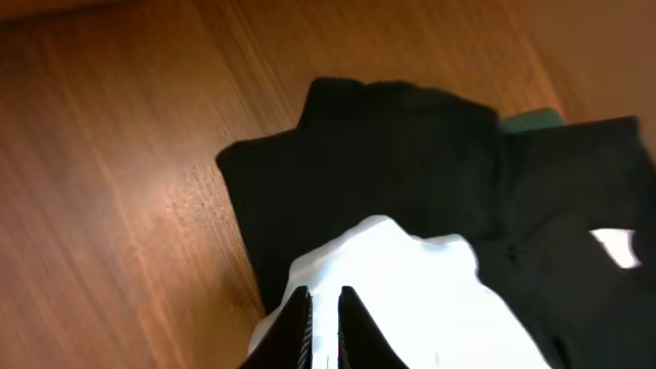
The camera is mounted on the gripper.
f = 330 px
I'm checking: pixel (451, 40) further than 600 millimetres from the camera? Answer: nope
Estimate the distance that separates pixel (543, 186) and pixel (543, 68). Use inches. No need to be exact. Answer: Somewhere around 6 inches.
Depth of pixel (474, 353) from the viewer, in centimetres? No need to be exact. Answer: I'd estimate 16 centimetres.
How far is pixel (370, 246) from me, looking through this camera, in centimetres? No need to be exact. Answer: Maybe 15 centimetres.
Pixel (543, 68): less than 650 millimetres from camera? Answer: yep
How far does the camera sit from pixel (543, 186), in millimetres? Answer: 221 millimetres, roughly.
